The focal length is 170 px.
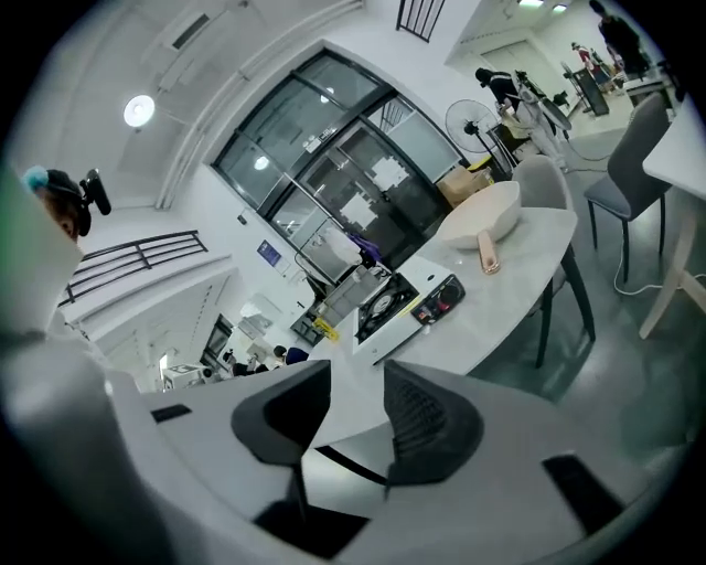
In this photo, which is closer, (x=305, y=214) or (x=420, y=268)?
(x=420, y=268)

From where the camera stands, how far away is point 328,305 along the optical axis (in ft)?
8.772

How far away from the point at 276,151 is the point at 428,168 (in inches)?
113.14

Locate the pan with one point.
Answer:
[482, 222]

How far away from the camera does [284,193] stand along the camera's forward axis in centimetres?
273.7

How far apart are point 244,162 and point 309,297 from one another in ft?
10.245

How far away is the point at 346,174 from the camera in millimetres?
2636

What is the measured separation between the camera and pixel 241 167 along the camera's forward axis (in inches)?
104.12

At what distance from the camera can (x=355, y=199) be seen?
9.073 ft

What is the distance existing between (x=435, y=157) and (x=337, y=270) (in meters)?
2.840

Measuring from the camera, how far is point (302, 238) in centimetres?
306.3

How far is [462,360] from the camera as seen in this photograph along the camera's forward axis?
0.259 metres

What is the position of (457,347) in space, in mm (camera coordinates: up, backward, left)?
(-128, -289, -196)

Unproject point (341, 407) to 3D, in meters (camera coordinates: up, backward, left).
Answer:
(-0.354, -0.404, 0.046)

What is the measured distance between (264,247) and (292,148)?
77.23 inches

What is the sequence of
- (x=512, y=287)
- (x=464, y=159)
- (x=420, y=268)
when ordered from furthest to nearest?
1. (x=464, y=159)
2. (x=420, y=268)
3. (x=512, y=287)

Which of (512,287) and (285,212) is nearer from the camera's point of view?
(512,287)

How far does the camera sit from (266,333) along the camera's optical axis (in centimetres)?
288.9
